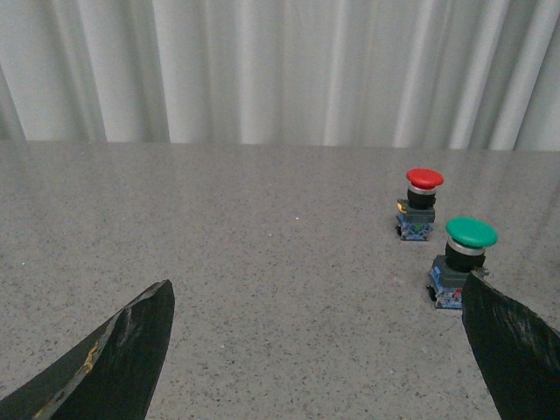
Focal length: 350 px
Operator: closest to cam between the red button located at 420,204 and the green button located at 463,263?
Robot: The green button
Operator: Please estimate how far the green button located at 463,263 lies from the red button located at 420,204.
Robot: 11.1cm
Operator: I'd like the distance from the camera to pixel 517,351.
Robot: 7.8cm
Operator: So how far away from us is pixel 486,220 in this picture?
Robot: 44.1cm
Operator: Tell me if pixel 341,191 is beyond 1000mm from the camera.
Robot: No
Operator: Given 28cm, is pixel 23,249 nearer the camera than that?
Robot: No
